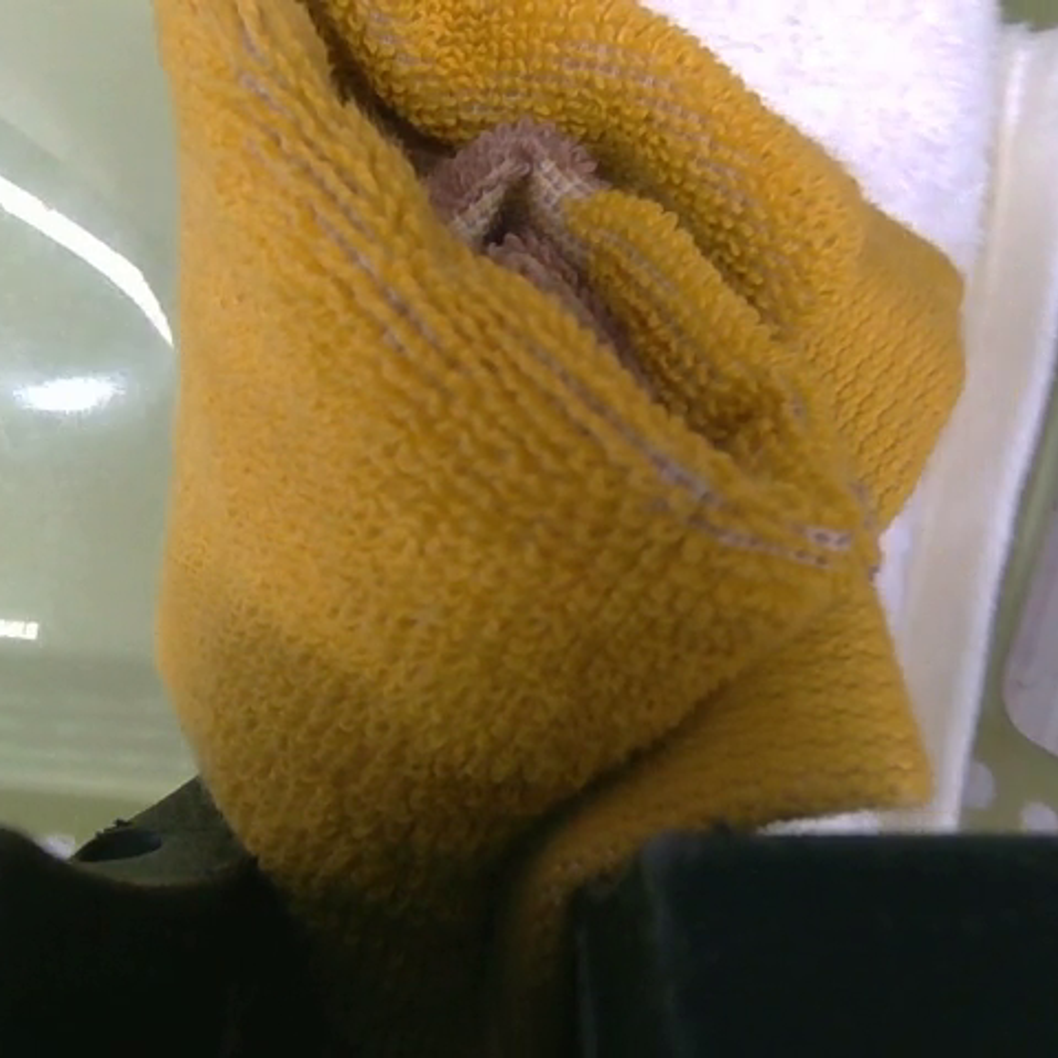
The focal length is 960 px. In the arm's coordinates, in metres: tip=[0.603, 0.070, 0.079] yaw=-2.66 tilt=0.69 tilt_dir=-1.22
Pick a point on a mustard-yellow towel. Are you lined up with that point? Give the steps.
Mustard-yellow towel: pixel (530, 655)
Where the gripper would land, going straight down: (423, 571)
Offset right in the picture ≈ 0.001 m
Offset up in the picture ≈ 0.025 m, ignoring height (the point only appears below the landing spot because of the viewpoint)
Picture right, in the arm's axes = (cos(yaw), sin(yaw)) = (cos(-2.66), sin(-2.66)) = (-0.886, -0.463)
Picture up, in the arm's axes = (-sin(yaw), cos(yaw)) = (0.463, -0.886)
Move = offset right × picture right + offset up × picture up = 0.001 × (-0.886, -0.463) + 0.025 × (0.463, -0.886) = (0.011, -0.023) m
New position = tip + move = (0.603, 0.070) + (0.011, -0.023) = (0.614, 0.047) m
Length of the move = √(0.011² + (-0.023)²) = 0.025 m
Lined up (within 0.02 m)? 0.025 ≥ 0.02, so no
